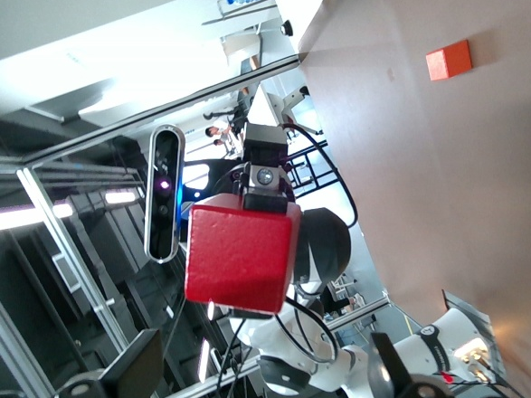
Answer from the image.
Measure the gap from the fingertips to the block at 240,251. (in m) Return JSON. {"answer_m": 0.055}
